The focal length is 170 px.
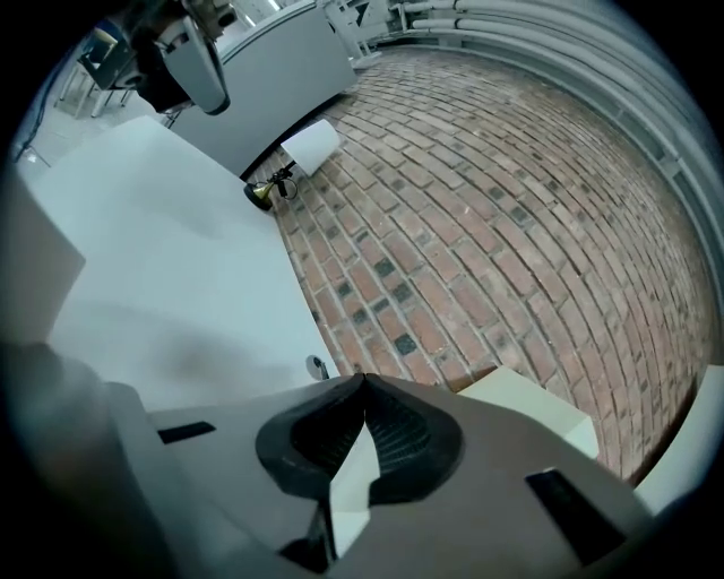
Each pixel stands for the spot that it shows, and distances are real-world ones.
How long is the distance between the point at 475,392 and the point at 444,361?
0.092m

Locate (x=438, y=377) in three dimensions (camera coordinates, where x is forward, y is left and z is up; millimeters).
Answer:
(327, -158, -187)

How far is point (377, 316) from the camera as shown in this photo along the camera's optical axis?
15.76 inches

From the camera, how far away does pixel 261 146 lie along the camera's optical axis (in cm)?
68.5

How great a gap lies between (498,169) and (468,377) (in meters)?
0.543

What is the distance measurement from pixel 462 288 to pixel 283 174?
69.1 cm

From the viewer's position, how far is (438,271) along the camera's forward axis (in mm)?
366

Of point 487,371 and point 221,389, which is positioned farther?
point 487,371

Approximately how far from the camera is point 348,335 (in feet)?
1.370

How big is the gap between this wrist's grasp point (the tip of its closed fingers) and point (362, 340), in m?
0.304

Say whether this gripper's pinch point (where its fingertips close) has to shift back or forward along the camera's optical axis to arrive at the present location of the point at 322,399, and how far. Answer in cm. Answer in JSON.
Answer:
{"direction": "back", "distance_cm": 3.4}

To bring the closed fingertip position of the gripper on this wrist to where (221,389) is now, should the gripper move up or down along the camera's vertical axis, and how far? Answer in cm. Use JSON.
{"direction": "down", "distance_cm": 7.5}

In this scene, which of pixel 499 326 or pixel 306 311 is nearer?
pixel 499 326

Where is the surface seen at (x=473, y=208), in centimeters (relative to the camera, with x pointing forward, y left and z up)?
(35.6, -26.8, 20.1)

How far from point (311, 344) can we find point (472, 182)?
0.581 m

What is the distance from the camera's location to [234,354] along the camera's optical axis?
0.691 feet

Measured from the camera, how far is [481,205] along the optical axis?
35.0 centimetres

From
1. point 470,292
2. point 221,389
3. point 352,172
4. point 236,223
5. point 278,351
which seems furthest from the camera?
point 352,172

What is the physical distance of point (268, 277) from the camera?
0.386 meters

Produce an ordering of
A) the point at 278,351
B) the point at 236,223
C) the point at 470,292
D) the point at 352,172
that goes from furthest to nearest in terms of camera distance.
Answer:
the point at 352,172
the point at 236,223
the point at 470,292
the point at 278,351

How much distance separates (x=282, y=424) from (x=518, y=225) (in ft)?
1.691

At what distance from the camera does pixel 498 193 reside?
0.337 meters

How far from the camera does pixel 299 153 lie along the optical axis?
1.524 feet

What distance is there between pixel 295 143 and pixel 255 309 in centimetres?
56.3

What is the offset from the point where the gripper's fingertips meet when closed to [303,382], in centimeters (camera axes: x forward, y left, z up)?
(17.9, 10.7, -12.0)

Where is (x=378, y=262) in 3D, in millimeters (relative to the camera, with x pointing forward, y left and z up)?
(422, -34, 68)

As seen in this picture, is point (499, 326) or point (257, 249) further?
point (257, 249)
